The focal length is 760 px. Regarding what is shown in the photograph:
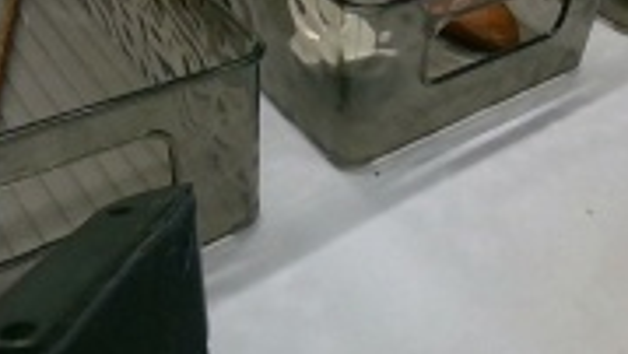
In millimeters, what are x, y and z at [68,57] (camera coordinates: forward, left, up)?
(356, 106, 53)

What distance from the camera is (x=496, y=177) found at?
1.025 ft

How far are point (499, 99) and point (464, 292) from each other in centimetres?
11.0

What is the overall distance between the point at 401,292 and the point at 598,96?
6.25 inches

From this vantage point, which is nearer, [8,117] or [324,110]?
[324,110]

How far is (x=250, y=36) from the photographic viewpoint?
9.58 inches

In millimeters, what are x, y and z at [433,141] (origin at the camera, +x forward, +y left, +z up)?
(326, -52, 15)

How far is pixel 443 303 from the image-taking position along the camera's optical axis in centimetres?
26.6

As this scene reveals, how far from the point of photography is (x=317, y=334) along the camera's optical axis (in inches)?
10.09

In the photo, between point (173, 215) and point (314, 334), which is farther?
point (314, 334)

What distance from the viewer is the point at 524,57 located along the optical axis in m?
0.329

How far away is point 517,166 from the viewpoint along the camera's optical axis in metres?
0.318

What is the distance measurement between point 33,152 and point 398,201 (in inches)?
5.48

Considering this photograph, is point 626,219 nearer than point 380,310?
No

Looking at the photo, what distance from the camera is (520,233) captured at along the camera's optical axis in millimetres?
290

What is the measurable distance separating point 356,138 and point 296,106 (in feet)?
0.113

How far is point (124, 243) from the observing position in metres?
0.084

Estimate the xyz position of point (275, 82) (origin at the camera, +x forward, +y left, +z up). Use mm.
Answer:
(329, 15, 40)

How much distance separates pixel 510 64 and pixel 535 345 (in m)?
0.131

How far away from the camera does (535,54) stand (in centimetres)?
33.4

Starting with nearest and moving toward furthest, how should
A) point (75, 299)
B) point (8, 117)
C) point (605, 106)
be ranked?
1. point (75, 299)
2. point (8, 117)
3. point (605, 106)

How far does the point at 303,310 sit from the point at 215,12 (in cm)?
10.4

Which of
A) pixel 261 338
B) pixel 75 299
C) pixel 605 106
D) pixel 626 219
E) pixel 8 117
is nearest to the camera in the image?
pixel 75 299
